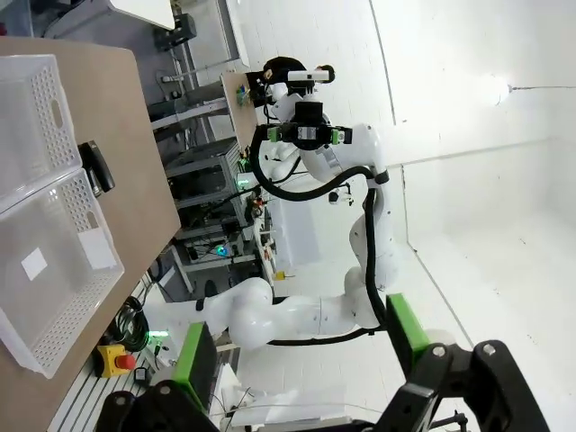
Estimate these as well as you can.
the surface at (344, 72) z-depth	331.0 centimeters
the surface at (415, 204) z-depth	380.8 centimeters
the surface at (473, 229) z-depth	377.4 centimeters
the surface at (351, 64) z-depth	326.4 centimeters
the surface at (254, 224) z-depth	244.6 centimeters
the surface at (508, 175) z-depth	349.7 centimeters
